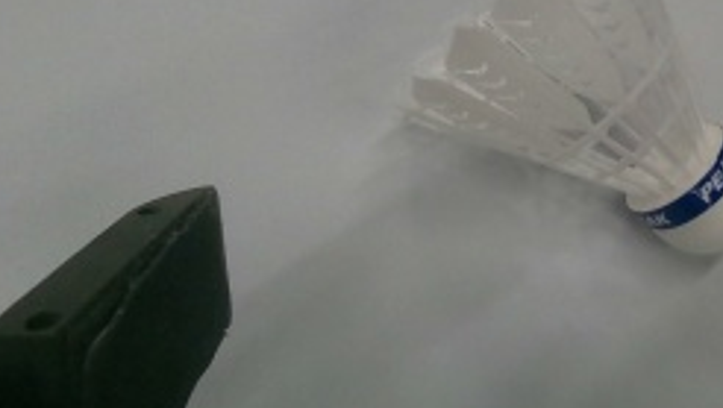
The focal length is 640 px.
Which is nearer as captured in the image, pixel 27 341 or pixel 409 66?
pixel 27 341

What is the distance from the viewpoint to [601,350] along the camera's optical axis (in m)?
0.134

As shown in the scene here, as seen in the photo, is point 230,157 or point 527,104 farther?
point 230,157

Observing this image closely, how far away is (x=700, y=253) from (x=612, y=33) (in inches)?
2.21

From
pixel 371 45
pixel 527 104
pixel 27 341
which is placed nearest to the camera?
pixel 27 341

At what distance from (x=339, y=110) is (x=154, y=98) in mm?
40

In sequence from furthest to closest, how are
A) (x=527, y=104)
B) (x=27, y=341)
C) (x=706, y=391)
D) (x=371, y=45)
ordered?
1. (x=371, y=45)
2. (x=706, y=391)
3. (x=527, y=104)
4. (x=27, y=341)

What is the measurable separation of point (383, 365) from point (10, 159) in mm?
87

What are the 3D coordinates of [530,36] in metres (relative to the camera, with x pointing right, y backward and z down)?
(0.029, -0.105, -0.028)

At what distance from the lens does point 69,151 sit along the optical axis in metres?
0.140

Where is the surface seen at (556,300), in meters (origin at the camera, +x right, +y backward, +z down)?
(0.043, -0.137, 0.021)

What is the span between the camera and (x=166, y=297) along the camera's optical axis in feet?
0.265

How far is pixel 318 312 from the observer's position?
13.3 cm

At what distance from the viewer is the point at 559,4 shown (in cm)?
10.3

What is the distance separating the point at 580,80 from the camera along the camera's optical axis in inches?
4.36

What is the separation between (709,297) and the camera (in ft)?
0.460

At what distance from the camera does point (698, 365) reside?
0.135m

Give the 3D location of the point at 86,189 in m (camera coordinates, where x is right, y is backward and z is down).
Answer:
(-0.056, -0.138, -0.003)

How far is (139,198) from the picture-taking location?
0.138 m

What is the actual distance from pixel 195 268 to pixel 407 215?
0.062 meters

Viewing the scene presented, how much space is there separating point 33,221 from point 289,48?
6.5cm

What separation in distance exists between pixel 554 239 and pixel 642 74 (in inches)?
1.72

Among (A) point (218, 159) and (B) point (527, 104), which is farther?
(A) point (218, 159)
